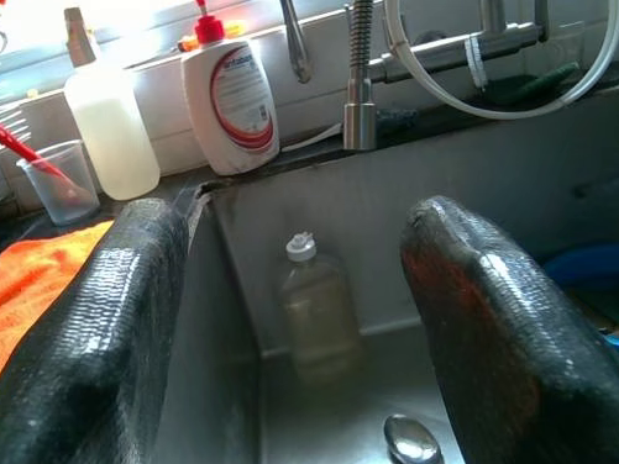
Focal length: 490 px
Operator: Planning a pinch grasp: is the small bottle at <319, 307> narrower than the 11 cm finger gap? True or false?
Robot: true
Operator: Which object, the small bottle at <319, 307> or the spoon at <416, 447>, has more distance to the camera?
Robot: the small bottle
